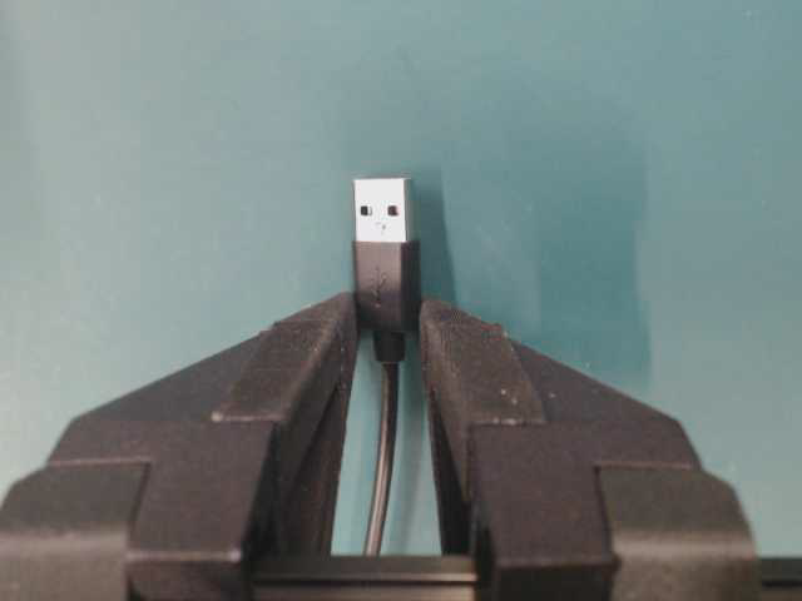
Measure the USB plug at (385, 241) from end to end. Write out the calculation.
Actual size ≈ 3.3 cm
Endpoints: (384, 178), (388, 332)
Apparent size = √((388 − 384)² + (332 − 178)²) = 154 px
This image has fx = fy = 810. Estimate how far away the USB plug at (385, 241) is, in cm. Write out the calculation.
Distance = focal length × actual size ÷ apparent size = 810 × 3.3 ÷ 154 = 17.4 cm
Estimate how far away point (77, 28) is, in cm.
18.1
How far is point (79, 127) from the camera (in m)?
0.185
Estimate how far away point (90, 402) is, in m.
0.194
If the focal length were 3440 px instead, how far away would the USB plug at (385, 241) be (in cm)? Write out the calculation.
Distance = focal length × actual size ÷ apparent size = 3440 × 3.3 ÷ 154 = 73.7 cm
